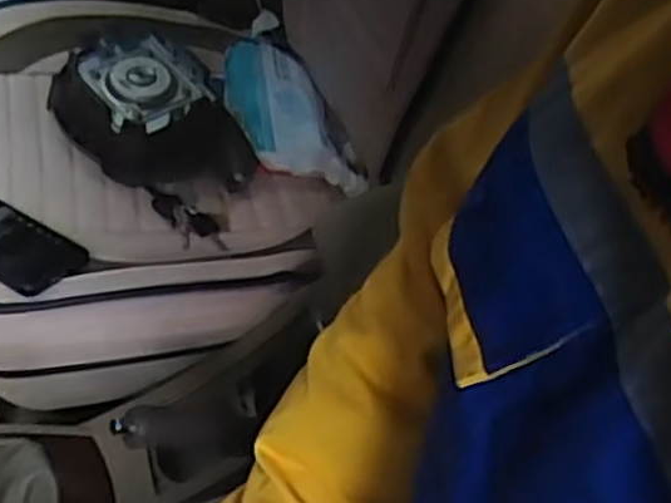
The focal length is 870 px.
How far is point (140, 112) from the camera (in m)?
0.906
